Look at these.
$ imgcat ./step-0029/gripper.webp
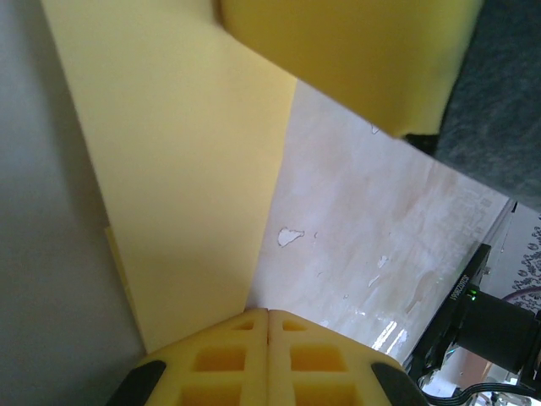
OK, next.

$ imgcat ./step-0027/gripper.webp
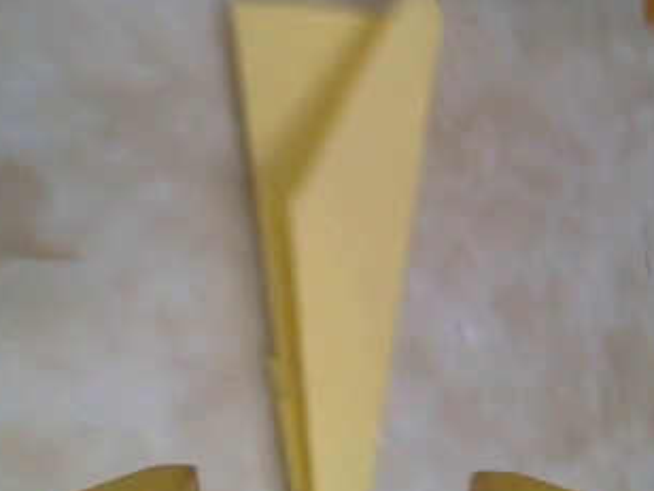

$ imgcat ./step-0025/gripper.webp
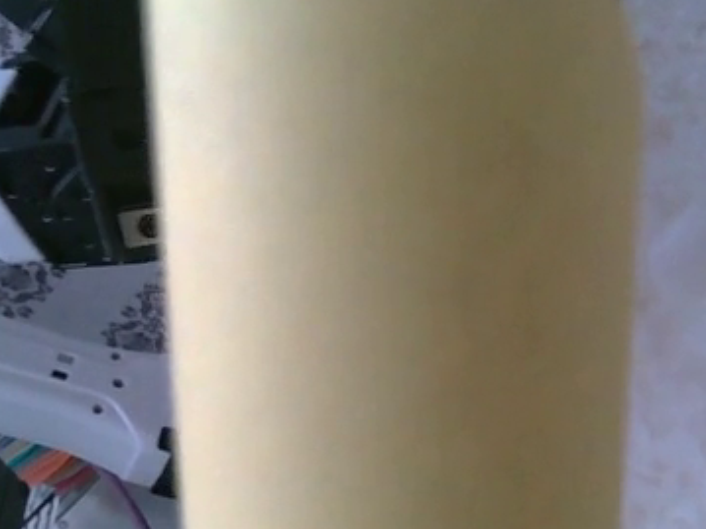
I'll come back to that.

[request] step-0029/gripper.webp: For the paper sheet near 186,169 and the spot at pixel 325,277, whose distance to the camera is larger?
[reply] Between the spot at pixel 325,277 and the paper sheet near 186,169, the one that lies farther from the camera is the spot at pixel 325,277.
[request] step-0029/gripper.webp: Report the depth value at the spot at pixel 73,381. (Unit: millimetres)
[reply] The image puts the spot at pixel 73,381 at a depth of 58 mm.
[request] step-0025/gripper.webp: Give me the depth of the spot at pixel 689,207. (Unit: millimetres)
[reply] The camera depth at the spot at pixel 689,207 is 444 mm.
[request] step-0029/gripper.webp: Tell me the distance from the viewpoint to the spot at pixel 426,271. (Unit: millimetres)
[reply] The distance from the camera to the spot at pixel 426,271 is 229 mm.
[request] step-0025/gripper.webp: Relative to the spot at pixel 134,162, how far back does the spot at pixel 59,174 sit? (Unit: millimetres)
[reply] Measured from the camera, the spot at pixel 59,174 sits behind the spot at pixel 134,162 by 95 mm.
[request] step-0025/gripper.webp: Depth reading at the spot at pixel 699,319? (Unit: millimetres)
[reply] Seen from the camera, the spot at pixel 699,319 lies at a depth of 394 mm.
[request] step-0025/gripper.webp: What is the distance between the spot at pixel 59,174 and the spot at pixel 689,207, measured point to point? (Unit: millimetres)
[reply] The Euclidean distance from the spot at pixel 59,174 to the spot at pixel 689,207 measures 343 mm.
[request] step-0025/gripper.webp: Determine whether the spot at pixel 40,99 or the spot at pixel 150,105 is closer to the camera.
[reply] Of the two, the spot at pixel 40,99 and the spot at pixel 150,105, the one nearest the camera is the spot at pixel 150,105.
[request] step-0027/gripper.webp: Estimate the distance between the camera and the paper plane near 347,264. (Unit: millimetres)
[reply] As far as I can tell, the paper plane near 347,264 is 230 mm from the camera.
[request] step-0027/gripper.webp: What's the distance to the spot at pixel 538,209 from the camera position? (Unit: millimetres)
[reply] The camera's distance to the spot at pixel 538,209 comes out to 310 mm.
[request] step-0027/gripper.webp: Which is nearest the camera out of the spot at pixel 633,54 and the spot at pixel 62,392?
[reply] Of the spot at pixel 62,392 and the spot at pixel 633,54, the one nearer the lens is the spot at pixel 62,392.
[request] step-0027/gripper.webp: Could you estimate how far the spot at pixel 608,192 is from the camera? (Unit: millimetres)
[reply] The image puts the spot at pixel 608,192 at a depth of 340 mm.
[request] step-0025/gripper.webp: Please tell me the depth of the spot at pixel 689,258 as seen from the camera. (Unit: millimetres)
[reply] The distance from the camera to the spot at pixel 689,258 is 422 mm.
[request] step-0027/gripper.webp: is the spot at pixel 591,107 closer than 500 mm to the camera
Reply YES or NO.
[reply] YES
